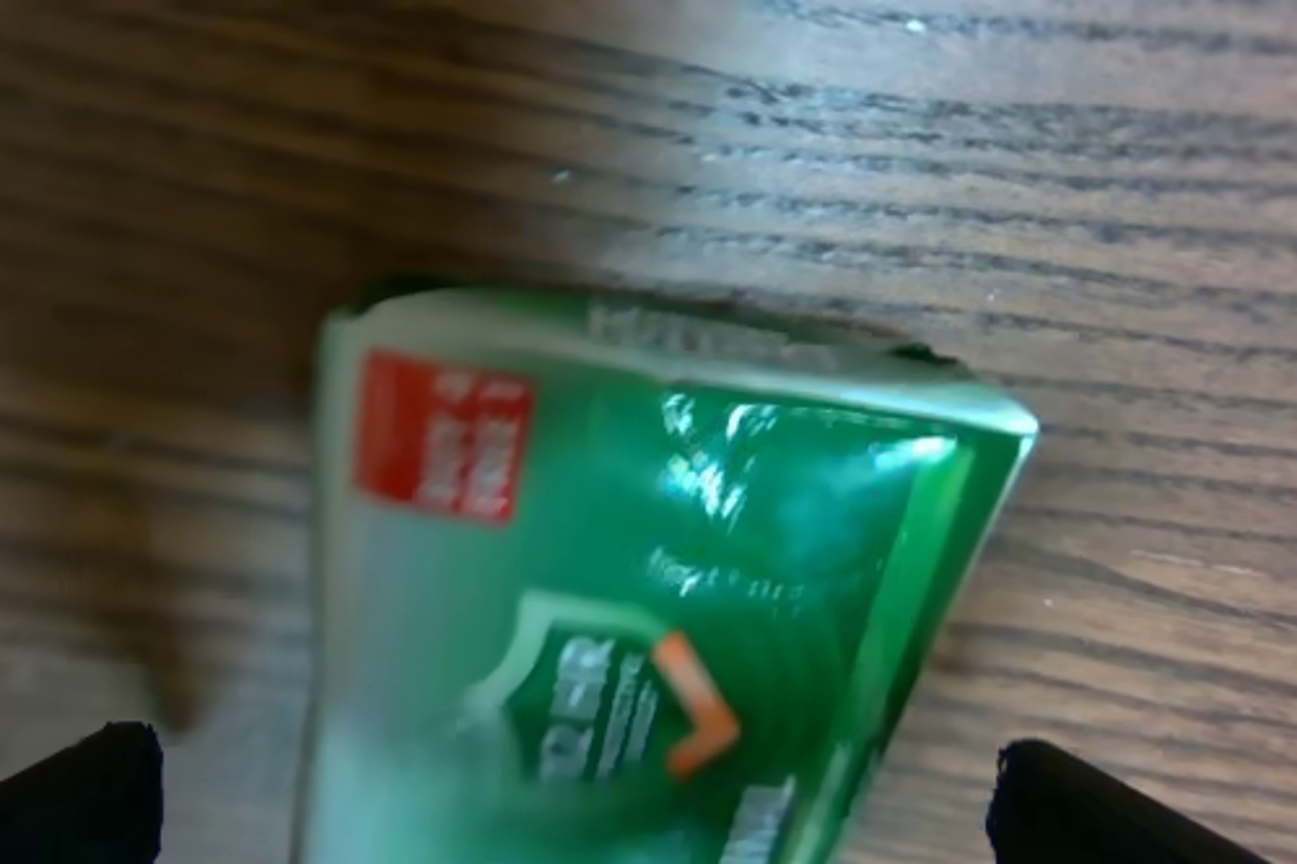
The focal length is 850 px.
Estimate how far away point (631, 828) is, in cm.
7.5
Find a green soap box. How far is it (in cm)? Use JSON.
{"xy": [665, 496], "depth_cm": 6.3}
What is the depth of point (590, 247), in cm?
8.0
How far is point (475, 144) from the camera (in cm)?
7.6
